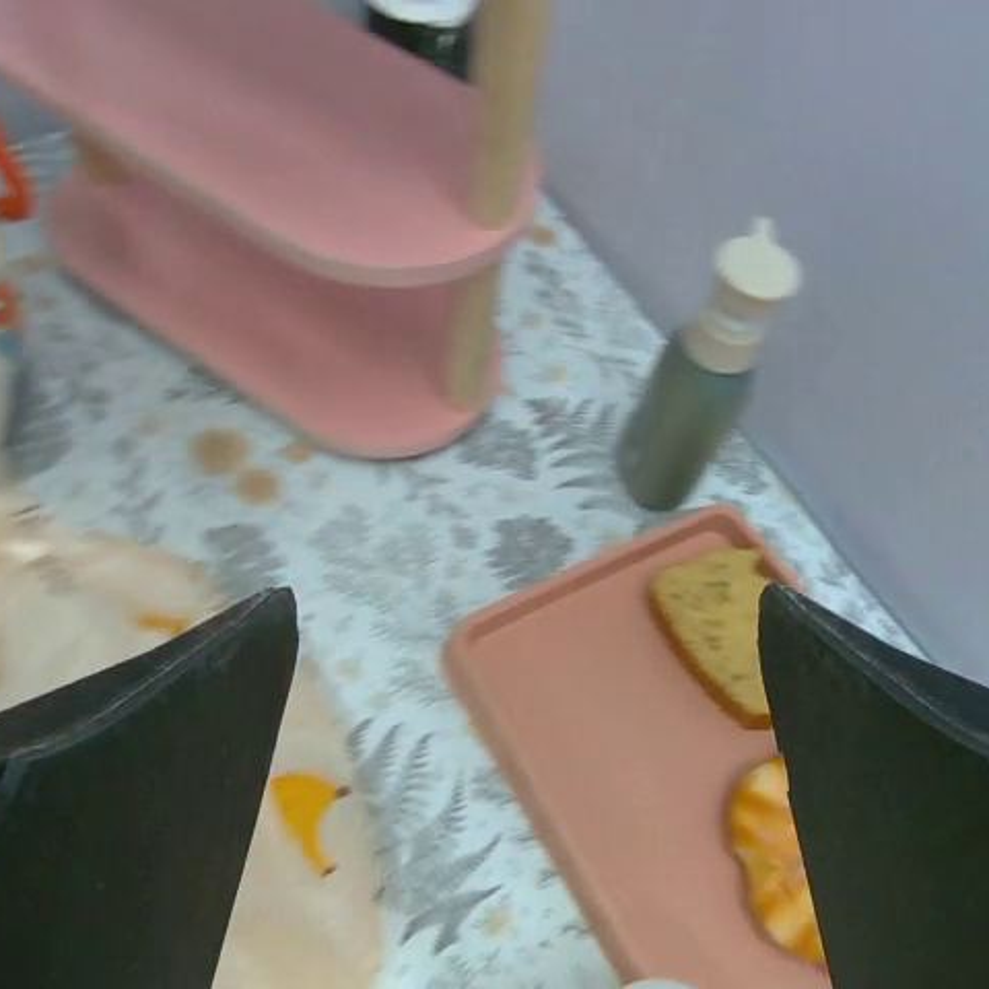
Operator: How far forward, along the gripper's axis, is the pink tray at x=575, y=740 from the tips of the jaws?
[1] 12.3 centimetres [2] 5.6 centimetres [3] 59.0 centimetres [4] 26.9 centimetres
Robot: [1] 12.3 centimetres
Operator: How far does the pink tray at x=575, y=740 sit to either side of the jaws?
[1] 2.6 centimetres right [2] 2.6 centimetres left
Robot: [1] 2.6 centimetres right
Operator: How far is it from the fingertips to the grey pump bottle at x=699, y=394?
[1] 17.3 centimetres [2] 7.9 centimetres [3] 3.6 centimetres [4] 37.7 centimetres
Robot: [4] 37.7 centimetres
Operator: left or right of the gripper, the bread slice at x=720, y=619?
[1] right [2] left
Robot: [1] right
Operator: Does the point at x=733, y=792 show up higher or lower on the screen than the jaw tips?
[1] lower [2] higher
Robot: [1] lower
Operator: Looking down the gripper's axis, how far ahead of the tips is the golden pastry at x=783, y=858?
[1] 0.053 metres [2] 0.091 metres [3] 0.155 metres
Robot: [1] 0.053 metres
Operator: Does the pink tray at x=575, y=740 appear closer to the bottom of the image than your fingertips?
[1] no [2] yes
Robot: [2] yes
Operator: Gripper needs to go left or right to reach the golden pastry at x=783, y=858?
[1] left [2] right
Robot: [2] right
